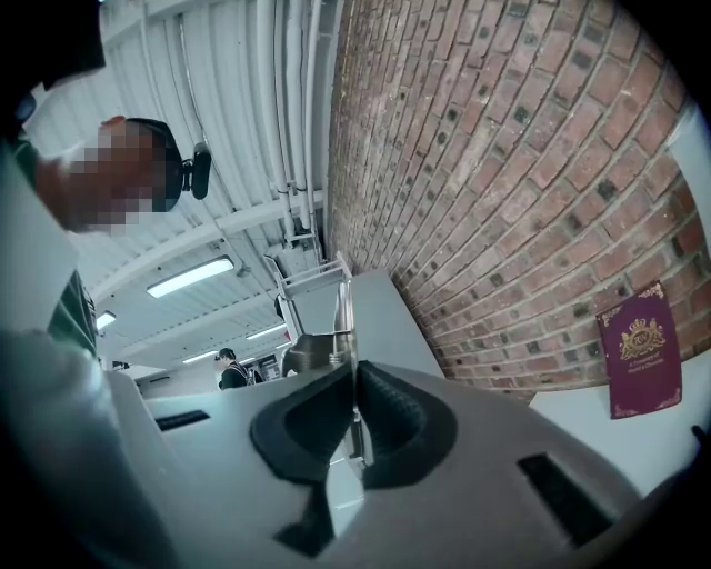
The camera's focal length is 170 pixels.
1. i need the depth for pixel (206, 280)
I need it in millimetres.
I'd say 2057 millimetres.
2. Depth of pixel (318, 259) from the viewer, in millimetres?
I'd estimate 2308 millimetres.
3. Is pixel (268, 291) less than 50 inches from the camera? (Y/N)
N
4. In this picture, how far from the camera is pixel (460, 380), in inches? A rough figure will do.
Around 26 inches.
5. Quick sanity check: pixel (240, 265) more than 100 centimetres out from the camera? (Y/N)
Y
